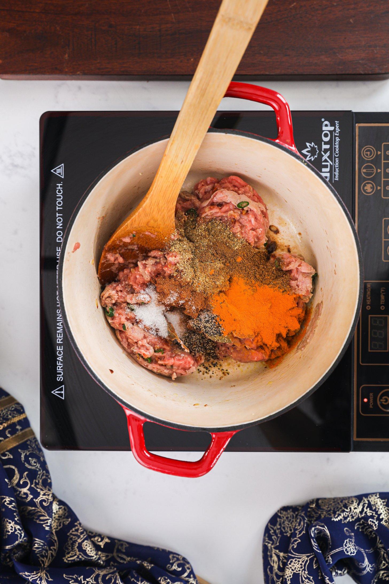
(1) How far does the camera sit from the cinnamon-colored spice at pixel (220,258) in m?
Solution: About 0.464 m.
(2) Camera distance of point (208,72) in m?
Solution: About 0.371 m.
(3) What is the direct line distance between the salt pile at pixel (153,314) and the raw ground meat at pixel (166,264) in m?
Solution: About 0.043 m.
(4) depth from camera for the raw ground meat at pixel (166,264)
I need it in m.
Solution: About 0.465 m.
(5) If I'm looking through this camera, how far away is the red pot handle at pixel (172,463) in m?
Solution: About 0.449 m.
